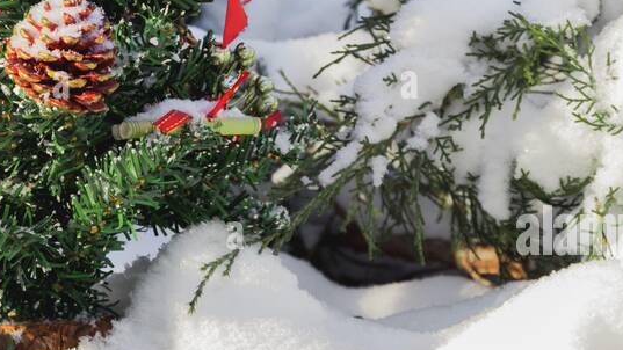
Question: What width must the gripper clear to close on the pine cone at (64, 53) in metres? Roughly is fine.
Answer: 0.05

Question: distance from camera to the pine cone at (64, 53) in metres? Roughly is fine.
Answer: 0.78

